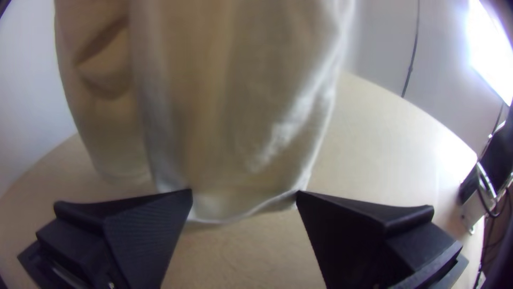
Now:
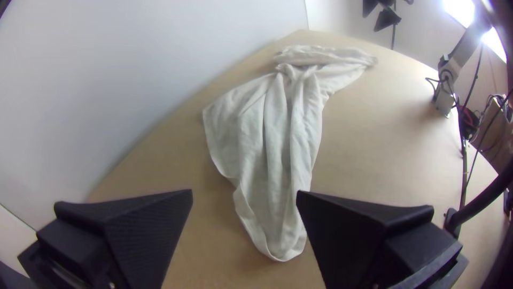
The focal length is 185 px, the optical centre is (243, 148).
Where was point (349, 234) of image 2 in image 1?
on the gripper
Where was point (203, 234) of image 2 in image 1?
out of view
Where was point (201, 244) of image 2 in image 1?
out of view
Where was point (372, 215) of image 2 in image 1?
on the gripper
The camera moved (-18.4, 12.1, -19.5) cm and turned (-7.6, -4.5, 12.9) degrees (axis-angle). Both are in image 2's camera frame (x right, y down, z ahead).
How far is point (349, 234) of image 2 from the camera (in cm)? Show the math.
In image 1: it moves with the camera, so can't triangulate
Estimated depth ≈ 5.8 cm
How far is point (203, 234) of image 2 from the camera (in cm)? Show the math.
In image 1: out of view, so can't triangulate
Estimated depth ≈ 28.4 cm
